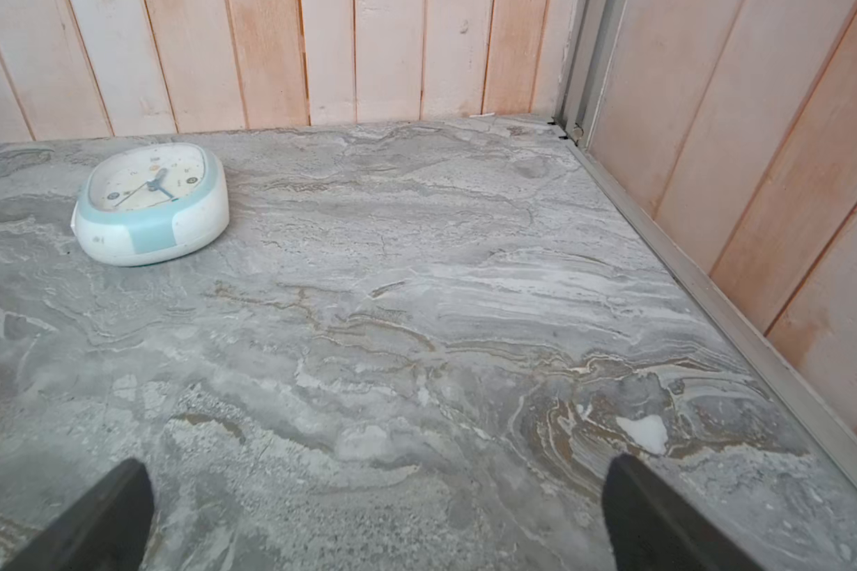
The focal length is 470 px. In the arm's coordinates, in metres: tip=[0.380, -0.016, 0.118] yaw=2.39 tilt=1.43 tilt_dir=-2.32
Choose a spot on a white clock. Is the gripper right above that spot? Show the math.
White clock: at (152, 202)
Going straight down, the gripper lands: below the picture
Offset right in the picture ≈ -0.142 m
Offset up in the picture ≈ 0.208 m
Picture right, in the arm's axes = (cos(yaw), sin(yaw)) = (cos(2.39), sin(2.39)) = (-0.731, 0.683)
Picture up, in the arm's axes = (-sin(yaw), cos(yaw)) = (-0.683, -0.731)
Move = offset right · picture right + offset up · picture up = -0.142 · (-0.731, 0.683) + 0.208 · (-0.683, -0.731) = (-0.038, -0.249) m
Target = tip + move = (0.380, -0.016) + (-0.038, -0.249) = (0.342, -0.265) m
Distance to move = √((-0.038)² + (-0.249)²) = 0.252 m
Lined up (within 0.02 m)? 0.252 ≥ 0.02, so no
